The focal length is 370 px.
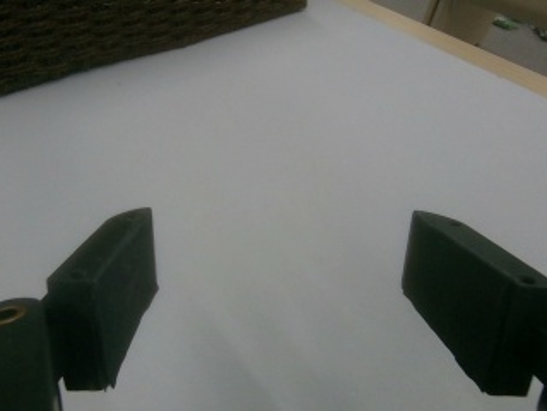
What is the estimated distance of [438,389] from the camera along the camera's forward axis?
181 mm

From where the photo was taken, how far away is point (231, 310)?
198 mm

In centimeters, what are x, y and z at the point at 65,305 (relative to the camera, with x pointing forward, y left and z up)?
(6.6, 3.9, -1.9)

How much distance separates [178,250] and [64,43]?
23.3 centimetres

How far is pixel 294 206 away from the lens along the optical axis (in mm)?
253

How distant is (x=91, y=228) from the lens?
22.4 cm

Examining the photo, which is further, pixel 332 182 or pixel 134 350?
pixel 332 182

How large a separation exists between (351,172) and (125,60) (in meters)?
0.250

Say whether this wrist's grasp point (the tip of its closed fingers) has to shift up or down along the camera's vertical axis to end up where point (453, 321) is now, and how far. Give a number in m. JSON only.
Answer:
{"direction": "down", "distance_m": 0.019}

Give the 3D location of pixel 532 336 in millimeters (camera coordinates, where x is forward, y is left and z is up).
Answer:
(73, -48, -25)

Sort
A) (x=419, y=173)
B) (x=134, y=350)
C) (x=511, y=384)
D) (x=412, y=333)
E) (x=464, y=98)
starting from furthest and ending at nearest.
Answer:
1. (x=464, y=98)
2. (x=419, y=173)
3. (x=412, y=333)
4. (x=134, y=350)
5. (x=511, y=384)

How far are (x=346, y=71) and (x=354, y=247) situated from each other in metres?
0.221

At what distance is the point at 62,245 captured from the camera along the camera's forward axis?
21.3 centimetres

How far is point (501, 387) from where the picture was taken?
0.077 meters

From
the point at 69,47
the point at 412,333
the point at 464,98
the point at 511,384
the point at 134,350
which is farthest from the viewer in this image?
the point at 464,98

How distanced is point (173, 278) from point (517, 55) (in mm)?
2371

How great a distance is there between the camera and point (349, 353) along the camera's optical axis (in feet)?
0.619

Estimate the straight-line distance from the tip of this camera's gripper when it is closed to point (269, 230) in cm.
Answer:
12.4

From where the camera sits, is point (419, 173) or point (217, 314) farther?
point (419, 173)

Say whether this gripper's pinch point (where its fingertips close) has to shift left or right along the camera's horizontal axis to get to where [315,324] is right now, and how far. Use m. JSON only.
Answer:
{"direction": "right", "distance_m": 0.021}

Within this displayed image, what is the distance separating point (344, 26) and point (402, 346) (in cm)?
38.9

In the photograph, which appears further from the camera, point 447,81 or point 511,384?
point 447,81

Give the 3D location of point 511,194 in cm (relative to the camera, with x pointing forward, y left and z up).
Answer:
(27.7, -17.0, 0.8)

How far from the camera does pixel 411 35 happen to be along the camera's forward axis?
491 millimetres

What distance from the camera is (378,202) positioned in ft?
0.856

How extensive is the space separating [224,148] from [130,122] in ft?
0.274

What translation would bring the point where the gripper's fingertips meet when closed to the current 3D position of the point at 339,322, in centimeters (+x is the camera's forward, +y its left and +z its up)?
(8.7, -3.4, -5.5)
